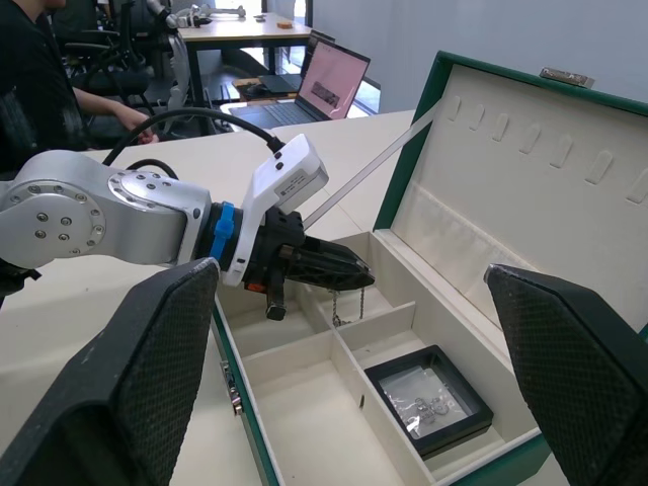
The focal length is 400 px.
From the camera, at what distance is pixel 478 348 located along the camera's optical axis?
0.915ft

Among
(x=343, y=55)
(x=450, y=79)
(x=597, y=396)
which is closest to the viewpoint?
(x=597, y=396)

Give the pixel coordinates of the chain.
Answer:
(348, 304)

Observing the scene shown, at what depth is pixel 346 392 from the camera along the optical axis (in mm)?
297

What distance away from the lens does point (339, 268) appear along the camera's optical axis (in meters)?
0.303

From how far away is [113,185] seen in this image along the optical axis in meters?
0.241

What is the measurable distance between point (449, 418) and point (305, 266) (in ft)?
0.477

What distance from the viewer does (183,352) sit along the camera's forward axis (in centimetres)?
7.7

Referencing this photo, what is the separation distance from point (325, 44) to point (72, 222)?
1.034 meters

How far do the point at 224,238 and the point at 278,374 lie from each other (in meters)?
0.113

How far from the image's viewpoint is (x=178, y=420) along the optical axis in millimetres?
75

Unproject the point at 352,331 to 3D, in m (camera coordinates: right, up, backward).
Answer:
(0.022, -0.070, -0.314)

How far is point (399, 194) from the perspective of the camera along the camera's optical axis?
0.369 meters

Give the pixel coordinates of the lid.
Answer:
(538,171)

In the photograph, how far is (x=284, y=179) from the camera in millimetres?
251

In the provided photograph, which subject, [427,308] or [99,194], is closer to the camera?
[99,194]

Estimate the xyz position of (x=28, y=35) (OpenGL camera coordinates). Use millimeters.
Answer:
(-677, 473, -896)

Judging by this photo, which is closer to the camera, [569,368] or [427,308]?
[569,368]

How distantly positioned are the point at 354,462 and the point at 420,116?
267 millimetres
